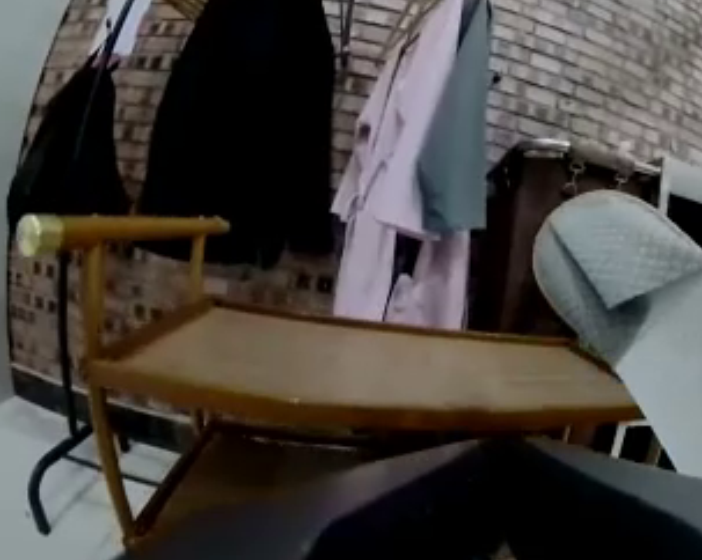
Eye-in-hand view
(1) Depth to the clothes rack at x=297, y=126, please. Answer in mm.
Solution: ~853 mm
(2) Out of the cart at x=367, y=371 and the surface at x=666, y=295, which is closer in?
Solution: the surface at x=666, y=295
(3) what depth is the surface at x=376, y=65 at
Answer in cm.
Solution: ~97.4 cm
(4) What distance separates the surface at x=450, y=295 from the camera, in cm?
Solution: ~64.9 cm
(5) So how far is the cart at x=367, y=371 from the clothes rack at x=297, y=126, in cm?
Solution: ~68.2 cm
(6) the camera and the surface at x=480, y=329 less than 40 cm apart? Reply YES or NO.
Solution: NO
